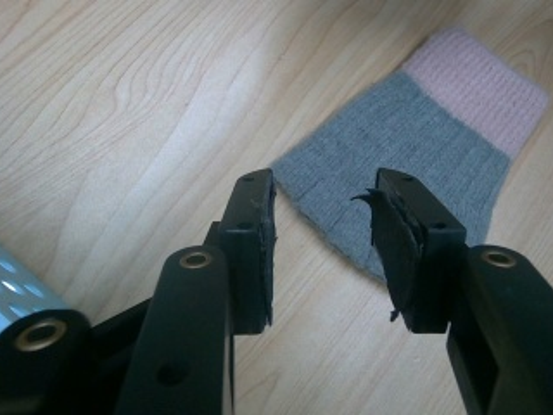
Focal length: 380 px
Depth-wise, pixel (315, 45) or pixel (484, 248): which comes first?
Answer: pixel (484, 248)
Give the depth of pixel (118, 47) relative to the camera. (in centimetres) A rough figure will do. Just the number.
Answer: 21
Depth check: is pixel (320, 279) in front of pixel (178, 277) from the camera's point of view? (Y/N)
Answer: N.
